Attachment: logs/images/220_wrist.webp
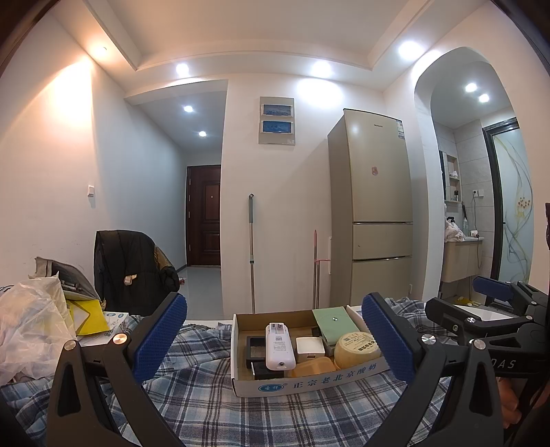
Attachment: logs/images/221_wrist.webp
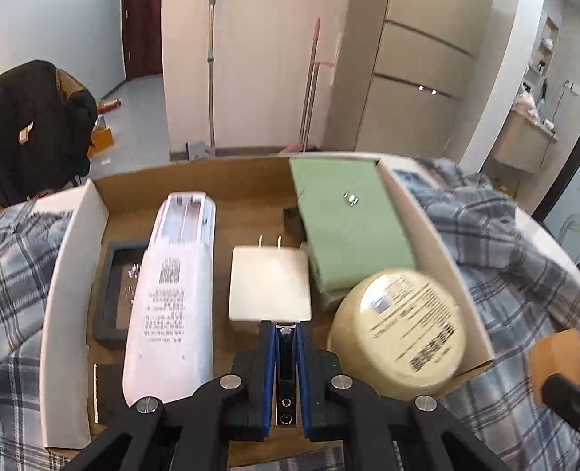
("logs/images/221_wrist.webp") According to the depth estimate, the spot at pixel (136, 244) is 154 mm from the camera.
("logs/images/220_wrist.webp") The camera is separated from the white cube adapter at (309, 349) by 297 mm.
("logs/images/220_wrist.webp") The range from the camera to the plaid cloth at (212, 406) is 188 mm.
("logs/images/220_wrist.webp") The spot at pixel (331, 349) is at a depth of 299 mm.
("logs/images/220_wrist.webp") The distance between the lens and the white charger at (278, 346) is 278 mm.
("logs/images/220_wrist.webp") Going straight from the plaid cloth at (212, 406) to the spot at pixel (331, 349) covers 204 mm.
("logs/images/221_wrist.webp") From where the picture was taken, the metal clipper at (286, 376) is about 97 mm away.
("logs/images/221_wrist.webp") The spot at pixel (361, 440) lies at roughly 49 mm from the camera.
